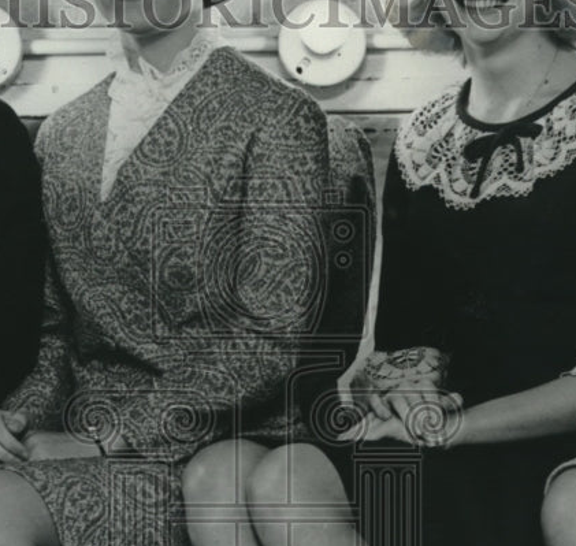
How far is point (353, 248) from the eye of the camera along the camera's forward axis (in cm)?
265

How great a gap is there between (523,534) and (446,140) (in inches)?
22.9

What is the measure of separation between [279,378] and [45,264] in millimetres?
391

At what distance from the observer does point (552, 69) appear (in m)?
2.65

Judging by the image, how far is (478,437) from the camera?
102 inches

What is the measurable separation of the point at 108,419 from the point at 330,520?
0.36m

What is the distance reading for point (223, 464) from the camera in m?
2.57

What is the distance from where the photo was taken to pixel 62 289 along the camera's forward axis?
2.68m

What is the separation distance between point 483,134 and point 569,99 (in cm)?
13

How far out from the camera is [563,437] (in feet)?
8.46

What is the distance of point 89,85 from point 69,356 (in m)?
0.40

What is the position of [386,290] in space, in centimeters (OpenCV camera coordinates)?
(14, 3, 265)

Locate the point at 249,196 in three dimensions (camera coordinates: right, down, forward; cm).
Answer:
(-6, -11, 262)

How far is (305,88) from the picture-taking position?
2688 mm

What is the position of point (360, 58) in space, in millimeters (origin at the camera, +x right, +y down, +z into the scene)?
(106, -315, 2694)

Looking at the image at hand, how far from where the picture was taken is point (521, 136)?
2.62 meters

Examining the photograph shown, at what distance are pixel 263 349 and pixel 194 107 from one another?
367 millimetres

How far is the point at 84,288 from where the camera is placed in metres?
2.66
